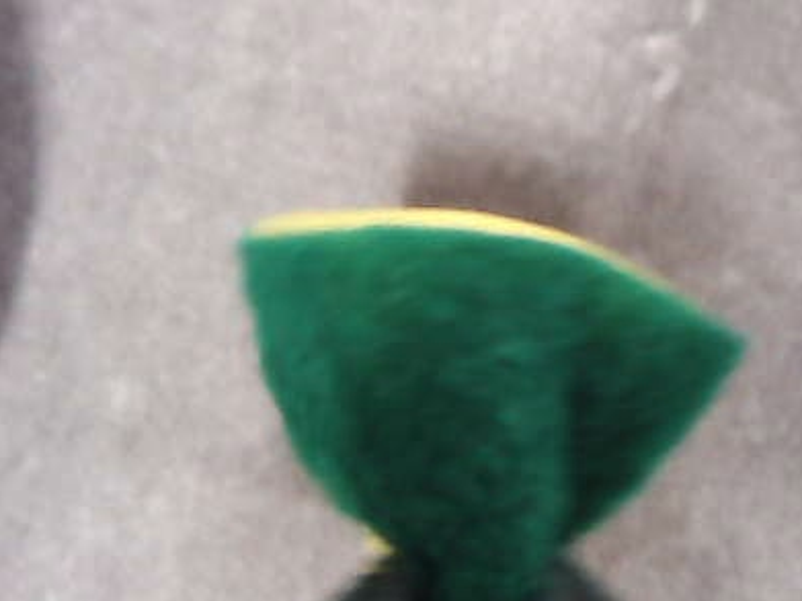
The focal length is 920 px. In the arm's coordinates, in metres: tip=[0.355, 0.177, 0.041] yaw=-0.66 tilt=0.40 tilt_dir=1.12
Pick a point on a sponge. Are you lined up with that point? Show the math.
Sponge: pixel (476, 392)
Where the gripper would land: (484, 537)
Offset right in the image ≈ 0.002 m
Offset up in the image ≈ 0.025 m
Image right, in the arm's axes = (cos(yaw), sin(yaw)) = (cos(-0.66), sin(-0.66)) = (0.790, -0.613)
Image up, in the arm's axes = (-sin(yaw), cos(yaw)) = (0.613, 0.790)
Move = offset right · image right + offset up · image up = 0.002 · (0.790, -0.613) + 0.025 · (0.613, 0.790) = (0.017, 0.019) m
Goal = tip + move = (0.355, 0.177) + (0.017, 0.019) = (0.372, 0.196) m
Distance to move = √(0.017² + 0.019²) = 0.025 m
Lined up (within 0.02 m)? 0.025 ≥ 0.02, so no
